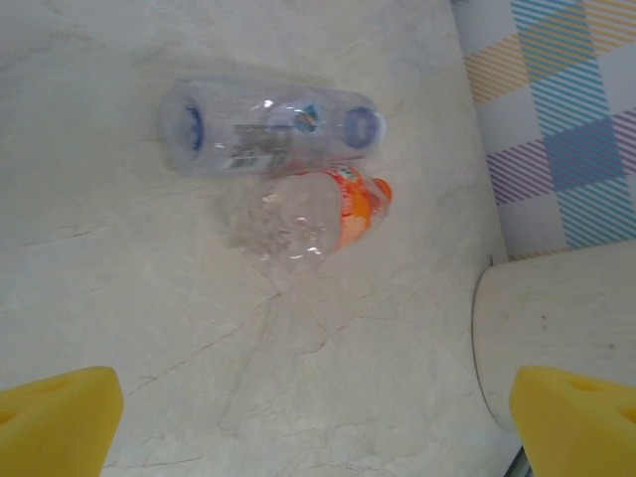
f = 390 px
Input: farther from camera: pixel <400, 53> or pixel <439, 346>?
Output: pixel <400, 53>
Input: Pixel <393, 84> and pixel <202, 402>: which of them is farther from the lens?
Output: pixel <393, 84>
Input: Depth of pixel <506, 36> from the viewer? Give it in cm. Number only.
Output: 62.6
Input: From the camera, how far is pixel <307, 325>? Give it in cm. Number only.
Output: 27.8
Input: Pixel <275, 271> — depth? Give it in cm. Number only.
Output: 26.6
